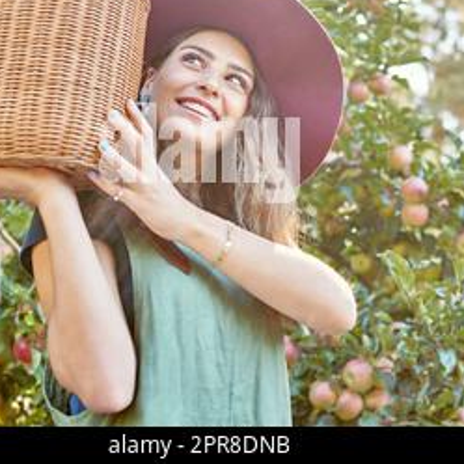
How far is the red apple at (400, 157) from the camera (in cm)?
247.5
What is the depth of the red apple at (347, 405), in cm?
218.9
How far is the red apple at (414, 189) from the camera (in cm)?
241.2
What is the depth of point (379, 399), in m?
2.197
